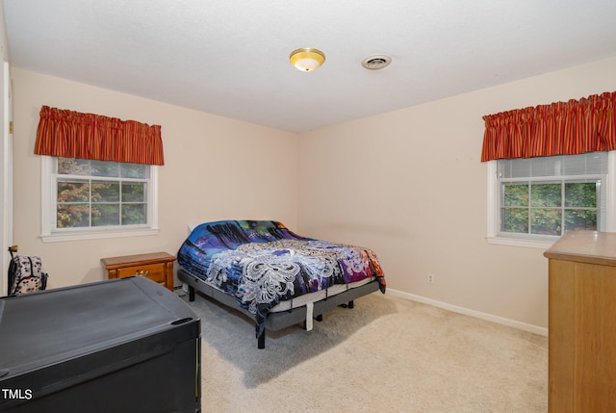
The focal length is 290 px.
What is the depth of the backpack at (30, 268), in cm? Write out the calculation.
Edges: (16, 245), (16, 295)
Physical span ~ 36.7 cm
Span in pixels = 295 - 245 = 50 px
Distance = focal length * physical span / span in pixels = 290 * 36.7 / 50 = 212.9 cm
